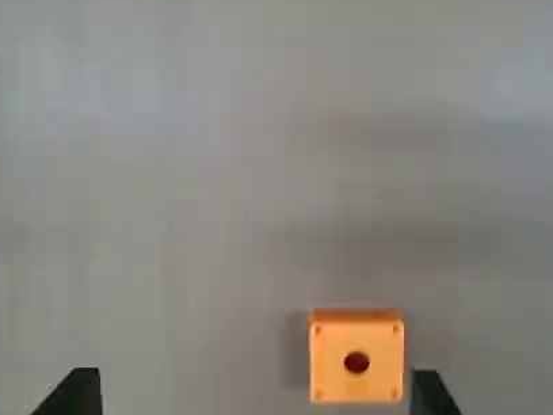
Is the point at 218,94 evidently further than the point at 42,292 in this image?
No

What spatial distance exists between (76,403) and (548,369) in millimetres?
469

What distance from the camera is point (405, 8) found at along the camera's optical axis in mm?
419

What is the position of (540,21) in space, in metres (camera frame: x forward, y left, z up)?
(0.421, -0.215, 0.152)

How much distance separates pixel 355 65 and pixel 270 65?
0.069 m

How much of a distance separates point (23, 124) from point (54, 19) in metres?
0.088

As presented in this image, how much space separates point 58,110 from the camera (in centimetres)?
43.2

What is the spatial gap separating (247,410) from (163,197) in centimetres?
20.8

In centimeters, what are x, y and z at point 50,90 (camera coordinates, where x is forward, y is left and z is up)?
(42.9, 18.3, 9.5)

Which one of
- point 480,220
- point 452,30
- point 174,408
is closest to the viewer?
point 452,30

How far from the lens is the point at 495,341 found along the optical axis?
468mm

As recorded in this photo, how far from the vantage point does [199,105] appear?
432mm

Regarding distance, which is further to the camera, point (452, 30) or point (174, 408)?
point (174, 408)

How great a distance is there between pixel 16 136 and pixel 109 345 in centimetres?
19.5

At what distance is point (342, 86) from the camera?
430mm

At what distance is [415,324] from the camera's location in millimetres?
466

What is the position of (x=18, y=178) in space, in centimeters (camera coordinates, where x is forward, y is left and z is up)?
(44.1, 21.5, 2.4)

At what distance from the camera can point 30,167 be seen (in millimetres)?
440

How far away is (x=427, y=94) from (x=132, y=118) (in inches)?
9.60

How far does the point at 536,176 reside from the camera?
1.453 ft

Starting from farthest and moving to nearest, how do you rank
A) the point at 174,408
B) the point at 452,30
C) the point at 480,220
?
the point at 174,408 > the point at 480,220 > the point at 452,30

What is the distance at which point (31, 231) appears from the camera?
449 mm
